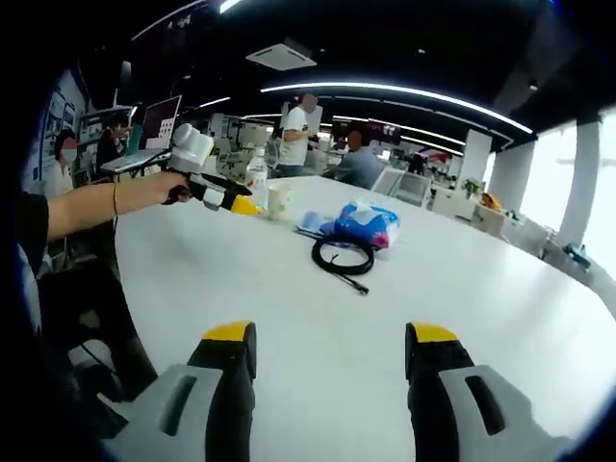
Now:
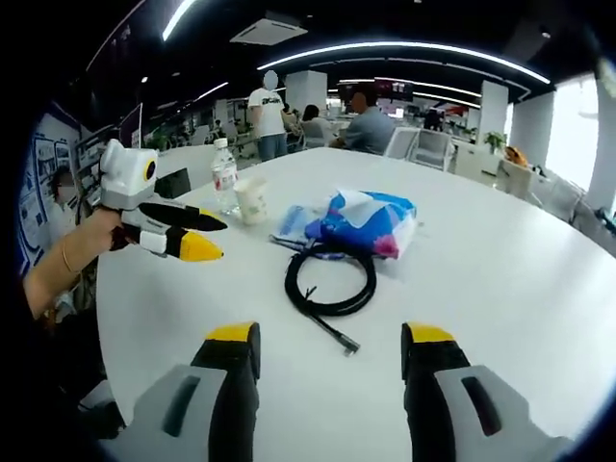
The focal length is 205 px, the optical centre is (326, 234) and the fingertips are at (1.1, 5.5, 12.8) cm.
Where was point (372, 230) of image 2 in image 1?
[372, 228]
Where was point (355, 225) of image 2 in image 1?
[361, 223]
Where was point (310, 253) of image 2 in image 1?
[326, 240]
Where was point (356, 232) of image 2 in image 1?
[361, 228]
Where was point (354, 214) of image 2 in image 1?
[360, 216]
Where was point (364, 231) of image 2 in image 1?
[366, 228]
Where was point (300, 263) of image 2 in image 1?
[321, 244]
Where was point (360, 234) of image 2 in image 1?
[363, 230]
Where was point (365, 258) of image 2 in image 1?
[365, 247]
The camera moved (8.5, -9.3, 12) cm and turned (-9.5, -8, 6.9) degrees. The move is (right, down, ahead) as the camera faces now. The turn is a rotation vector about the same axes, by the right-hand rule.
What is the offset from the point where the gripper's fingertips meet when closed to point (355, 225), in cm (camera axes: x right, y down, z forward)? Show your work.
Match in image 1: (361, 223)
Lens distortion: small
Without the rotation = (361, 223) rotated by (9.5, 8, -6.9) degrees = (389, 181)
Disparity in y = 181 - 225 = -44 px
Pixels from centre = 181 - 234 = -53 px
Depth = (focal length * move down - pixels from centre * move ahead) / disparity = (205 * (-9.3) - (-53) * 12) / (-44) = (-1906.5 - (-636)) / (-44) = -1270.5 / (-44) = 28.9 cm
Right of the camera = (x - centre x) * depth / focal length = (355 - 326) * 28.9 / 205 = 4.1 cm
Down from the camera = (y - centre y) * depth / focal length = (225 - 234) * 28.9 / 205 = -1.3 cm
From the fingertips = (right, down, depth) - fingertips = (4.1, -1.3, 28.9) - (1.1, 5.5, 12.8) = (3.0, -6.8, 16.1) cm
If I closed now, would that point be between the fingertips? no
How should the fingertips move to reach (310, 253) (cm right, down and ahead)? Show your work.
Match in image 1: (326, 240)
Lens distortion: small
Without the rotation = (326, 240) rotated by (9.5, 8, -6.9) degrees = (354, 204)
Disparity in y = 204 - 253 = -49 px
Pixels from centre = 204 - 234 = -30 px
Depth = (focal length * move down - pixels from centre * move ahead) / disparity = (205 * (-9.3) - (-30) * 12) / (-49) = (-1906.5 - (-360)) / (-49) = -1546.5 / (-49) = 31.6 cm
Right of the camera = (x - centre x) * depth / focal length = (310 - 326) * 31.6 / 205 = -2.5 cm
Down from the camera = (y - centre y) * depth / focal length = (253 - 234) * 31.6 / 205 = 2.9 cm
From the fingertips = (right, down, depth) - fingertips = (-2.5, 2.9, 31.6) - (1.1, 5.5, 12.8) = (-3.6, -2.6, 18.8) cm
If I closed now, would that point be between the fingertips? no
